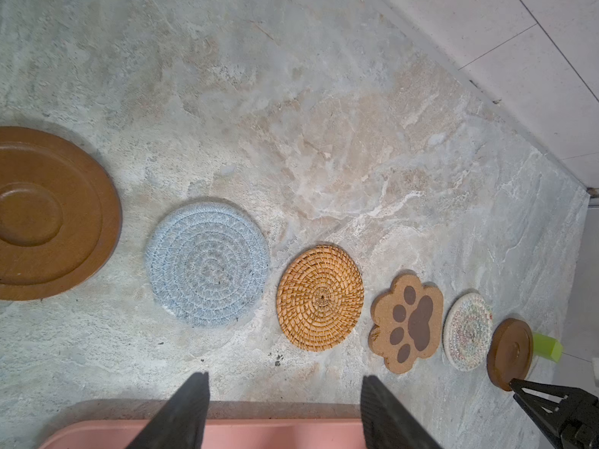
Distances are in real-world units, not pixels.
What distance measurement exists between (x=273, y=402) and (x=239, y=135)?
247 mm

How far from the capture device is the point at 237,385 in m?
0.236

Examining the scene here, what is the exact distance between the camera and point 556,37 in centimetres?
32.1

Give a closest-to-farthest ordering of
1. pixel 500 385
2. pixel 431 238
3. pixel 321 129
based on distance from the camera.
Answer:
1. pixel 321 129
2. pixel 431 238
3. pixel 500 385

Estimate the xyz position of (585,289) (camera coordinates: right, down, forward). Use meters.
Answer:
(0.565, 0.120, 0.529)

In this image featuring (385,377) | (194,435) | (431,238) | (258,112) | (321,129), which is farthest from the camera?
(431,238)

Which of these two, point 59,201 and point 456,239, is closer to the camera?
point 59,201

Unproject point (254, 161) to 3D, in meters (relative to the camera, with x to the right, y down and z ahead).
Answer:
(-0.044, -0.055, 0.242)

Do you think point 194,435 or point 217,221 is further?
point 217,221

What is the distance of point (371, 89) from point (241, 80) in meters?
0.150

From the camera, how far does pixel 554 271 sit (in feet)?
1.582

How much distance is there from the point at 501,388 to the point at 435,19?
511mm

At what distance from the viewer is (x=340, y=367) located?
0.938 feet

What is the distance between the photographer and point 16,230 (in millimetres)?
164

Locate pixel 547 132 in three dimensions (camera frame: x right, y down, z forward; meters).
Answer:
(0.418, -0.145, 0.459)

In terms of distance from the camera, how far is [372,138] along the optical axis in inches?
11.87

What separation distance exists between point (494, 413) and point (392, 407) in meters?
0.500

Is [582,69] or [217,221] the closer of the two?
[217,221]

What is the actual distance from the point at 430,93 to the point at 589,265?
507 mm

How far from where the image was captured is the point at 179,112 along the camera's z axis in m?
0.213

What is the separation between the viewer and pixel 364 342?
300 millimetres

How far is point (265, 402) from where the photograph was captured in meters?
0.248

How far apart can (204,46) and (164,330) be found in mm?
230
